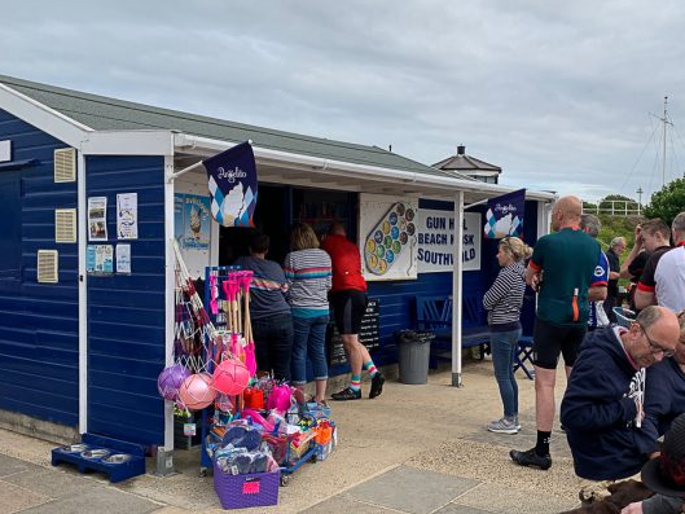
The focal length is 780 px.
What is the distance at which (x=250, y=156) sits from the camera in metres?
5.08

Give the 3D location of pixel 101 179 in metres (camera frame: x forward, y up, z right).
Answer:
(5.74, 0.56, -1.75)

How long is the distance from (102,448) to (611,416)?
3.85 m

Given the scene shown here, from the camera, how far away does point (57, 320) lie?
617 cm

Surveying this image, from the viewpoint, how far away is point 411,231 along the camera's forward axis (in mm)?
9421

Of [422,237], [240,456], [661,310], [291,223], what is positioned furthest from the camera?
[422,237]

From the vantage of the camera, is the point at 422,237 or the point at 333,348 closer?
the point at 333,348

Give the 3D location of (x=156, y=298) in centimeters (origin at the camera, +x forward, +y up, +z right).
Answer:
(542, -29, -129)

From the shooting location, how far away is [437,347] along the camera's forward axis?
9.61 m

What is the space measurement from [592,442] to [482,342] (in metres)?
6.36

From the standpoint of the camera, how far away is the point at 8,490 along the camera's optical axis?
5.07 meters

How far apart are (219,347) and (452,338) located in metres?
4.17

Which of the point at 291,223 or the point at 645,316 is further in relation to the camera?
the point at 291,223

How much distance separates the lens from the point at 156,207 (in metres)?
5.39

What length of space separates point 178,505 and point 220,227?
3.16 metres

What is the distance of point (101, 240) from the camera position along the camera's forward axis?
5.79 metres

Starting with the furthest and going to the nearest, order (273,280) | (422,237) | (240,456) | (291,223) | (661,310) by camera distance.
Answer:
(422,237), (291,223), (273,280), (240,456), (661,310)

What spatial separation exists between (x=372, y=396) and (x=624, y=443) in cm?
472

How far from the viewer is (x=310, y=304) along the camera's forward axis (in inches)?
276

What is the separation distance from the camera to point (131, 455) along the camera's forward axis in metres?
5.54

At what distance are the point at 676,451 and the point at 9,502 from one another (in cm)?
432

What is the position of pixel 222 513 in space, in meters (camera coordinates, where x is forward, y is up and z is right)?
(4.69, -1.55, -0.73)

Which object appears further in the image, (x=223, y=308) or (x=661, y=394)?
(x=223, y=308)
